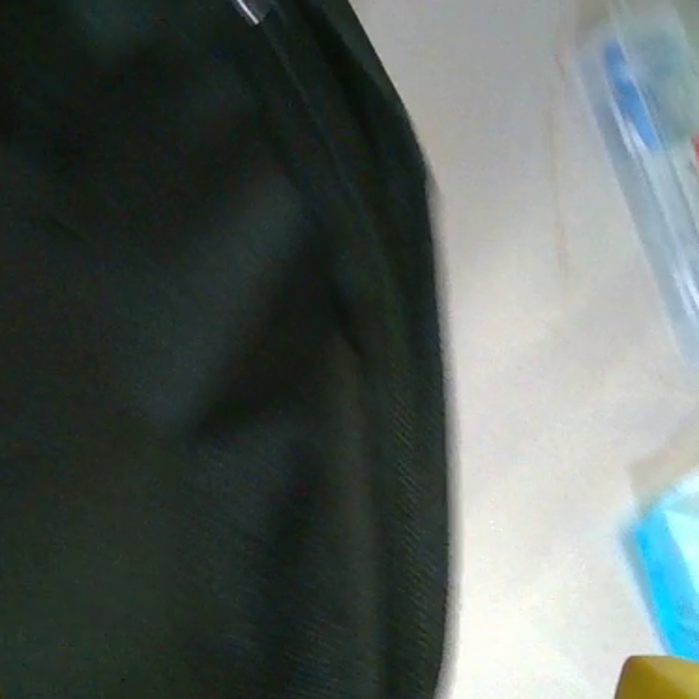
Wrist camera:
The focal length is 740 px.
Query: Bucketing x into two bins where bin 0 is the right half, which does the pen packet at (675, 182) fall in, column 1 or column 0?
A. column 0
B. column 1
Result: A. column 0
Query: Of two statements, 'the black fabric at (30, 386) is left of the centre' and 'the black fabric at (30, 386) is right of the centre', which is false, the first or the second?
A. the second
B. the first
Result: A. the second
